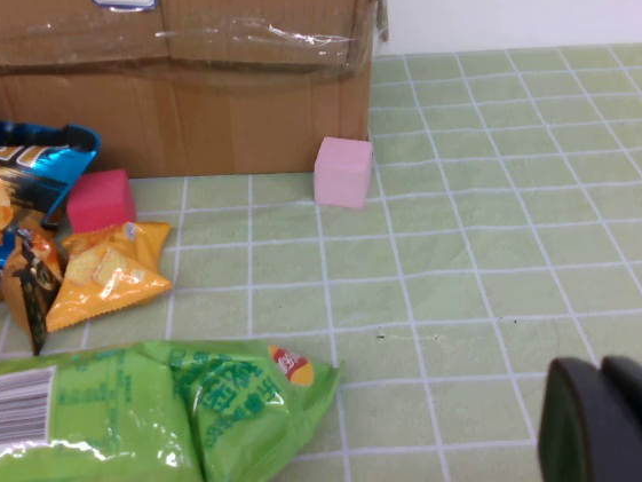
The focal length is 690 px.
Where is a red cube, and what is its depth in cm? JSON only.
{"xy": [102, 200], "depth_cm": 46.6}
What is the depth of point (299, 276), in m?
0.468
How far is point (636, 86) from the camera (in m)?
0.655
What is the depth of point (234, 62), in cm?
47.1
